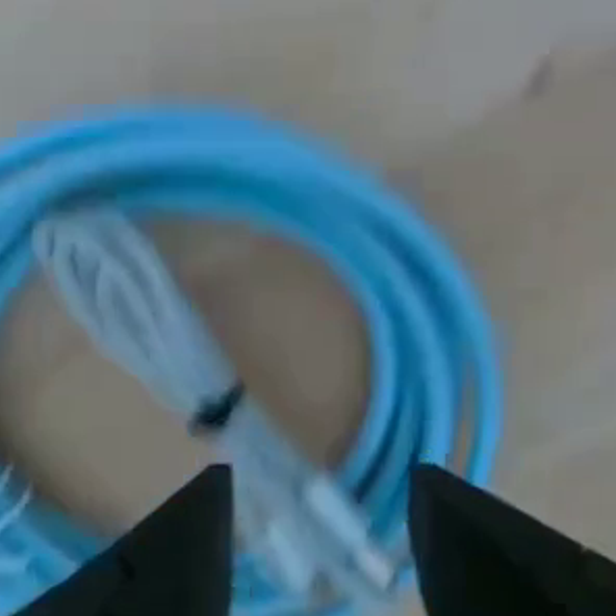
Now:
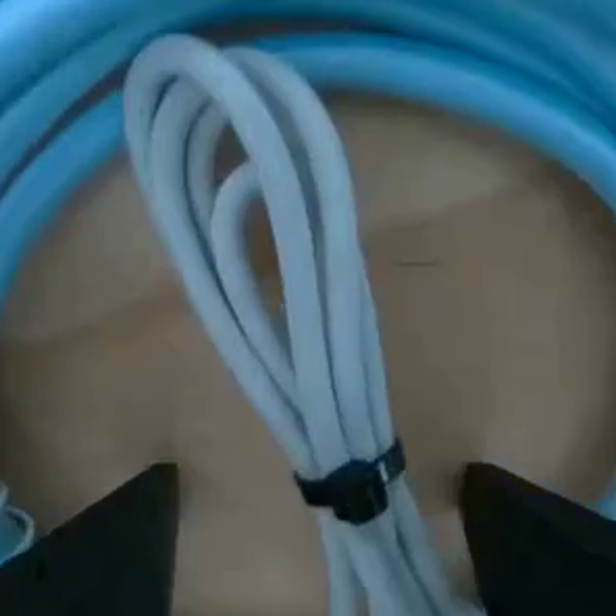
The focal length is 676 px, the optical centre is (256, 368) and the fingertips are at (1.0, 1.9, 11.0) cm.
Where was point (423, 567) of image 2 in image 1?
[277, 446]
